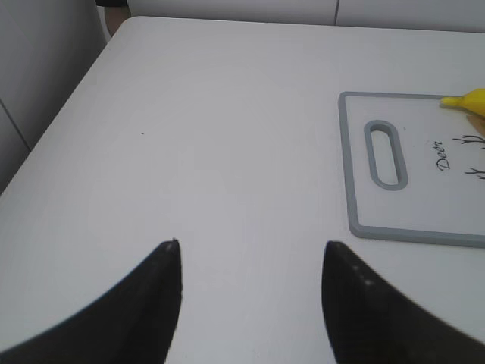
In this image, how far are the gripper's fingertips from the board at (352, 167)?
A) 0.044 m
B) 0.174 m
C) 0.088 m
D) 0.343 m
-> D)
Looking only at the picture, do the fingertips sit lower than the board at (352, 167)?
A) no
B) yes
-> B)
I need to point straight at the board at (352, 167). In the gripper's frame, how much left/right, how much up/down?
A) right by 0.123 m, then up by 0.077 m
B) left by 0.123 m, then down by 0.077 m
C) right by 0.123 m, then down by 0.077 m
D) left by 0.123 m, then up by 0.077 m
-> C)
